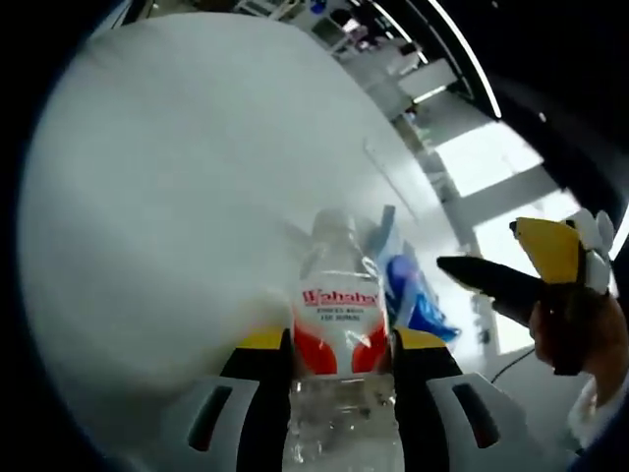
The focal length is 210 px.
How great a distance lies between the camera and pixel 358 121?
421mm

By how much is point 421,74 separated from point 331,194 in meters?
5.619

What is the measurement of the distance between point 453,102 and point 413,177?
17.480ft

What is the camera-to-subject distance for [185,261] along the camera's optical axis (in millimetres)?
92

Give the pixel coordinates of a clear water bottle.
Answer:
[339, 295]

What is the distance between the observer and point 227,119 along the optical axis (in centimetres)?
14.2

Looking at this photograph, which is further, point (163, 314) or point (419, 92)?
point (419, 92)

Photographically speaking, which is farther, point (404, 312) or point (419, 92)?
point (419, 92)

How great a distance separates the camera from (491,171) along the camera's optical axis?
99.74 inches

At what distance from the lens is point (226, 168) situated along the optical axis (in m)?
0.131

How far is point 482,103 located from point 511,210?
125.23 inches

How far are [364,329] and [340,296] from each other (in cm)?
2.1

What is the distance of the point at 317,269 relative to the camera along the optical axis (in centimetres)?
11.9

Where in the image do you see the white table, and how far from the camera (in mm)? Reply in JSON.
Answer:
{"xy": [197, 147], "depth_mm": 114}

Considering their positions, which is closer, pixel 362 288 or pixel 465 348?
pixel 362 288

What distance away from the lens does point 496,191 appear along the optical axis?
2.347m

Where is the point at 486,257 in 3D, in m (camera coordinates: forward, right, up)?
(2.109, 1.897, -0.185)

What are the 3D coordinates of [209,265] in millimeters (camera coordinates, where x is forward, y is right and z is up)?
(103, -71, -13)

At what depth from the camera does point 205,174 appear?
11.6cm
